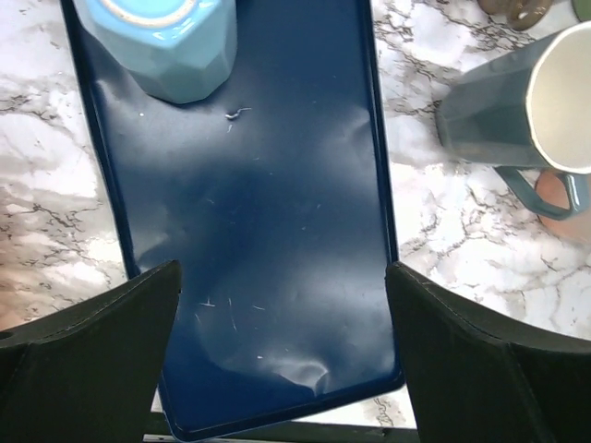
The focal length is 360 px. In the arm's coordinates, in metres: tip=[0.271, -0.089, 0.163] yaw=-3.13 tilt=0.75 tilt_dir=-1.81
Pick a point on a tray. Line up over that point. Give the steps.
Tray: pixel (270, 200)
Spot straight below the gripper: (249, 222)
Gap right in the image ≈ 0.017 m
Gap up in the image ≈ 0.017 m
Image right, in the arm's axes = (cos(yaw), sin(yaw)) = (cos(-3.13), sin(-3.13)) = (-1.000, -0.012)
Image up, in the arm's axes = (-sin(yaw), cos(yaw)) = (0.012, -1.000)
Move = gap right × image right + gap up × image up = 0.017 × (-1.000, -0.012) + 0.017 × (0.012, -1.000) = (-0.017, -0.017) m
Target = tip + move = (0.271, -0.089) + (-0.017, -0.017) = (0.254, -0.106) m
Length of the move = √((-0.017)² + (-0.017)²) = 0.024 m
Already lined up (within 0.02 m)? 0.024 ≥ 0.02, so no
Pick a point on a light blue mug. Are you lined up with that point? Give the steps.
Light blue mug: pixel (175, 45)
Spot straight below the gripper: (249, 222)
Gap right in the image ≈ -0.041 m
Gap up in the image ≈ 0.097 m
Image right, in the arm's axes = (cos(yaw), sin(yaw)) = (cos(-3.13), sin(-3.13)) = (-1.000, -0.012)
Image up, in the arm's axes = (-sin(yaw), cos(yaw)) = (0.012, -1.000)
Move = gap right × image right + gap up × image up = -0.041 × (-1.000, -0.012) + 0.097 × (0.012, -1.000) = (0.042, -0.097) m
Target = tip + move = (0.271, -0.089) + (0.042, -0.097) = (0.313, -0.186) m
Length of the move = √(0.042² + (-0.097)²) = 0.106 m
Lined up (within 0.02 m)? 0.106 ≥ 0.02, so no
